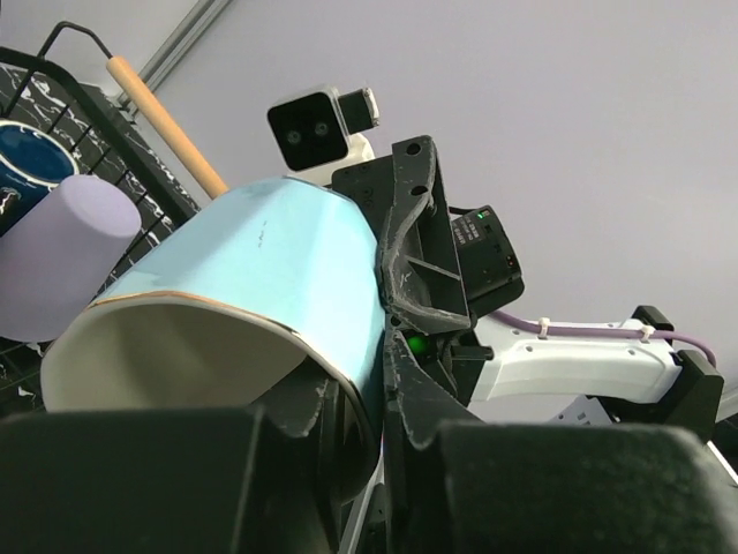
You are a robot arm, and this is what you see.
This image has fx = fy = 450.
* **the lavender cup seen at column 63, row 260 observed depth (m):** 0.33
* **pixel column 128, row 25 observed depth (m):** 0.66
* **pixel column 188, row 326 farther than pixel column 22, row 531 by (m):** 0.11
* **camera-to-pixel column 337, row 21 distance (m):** 0.71
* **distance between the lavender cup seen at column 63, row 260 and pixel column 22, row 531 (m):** 0.36
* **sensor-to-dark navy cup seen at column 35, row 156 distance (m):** 0.37
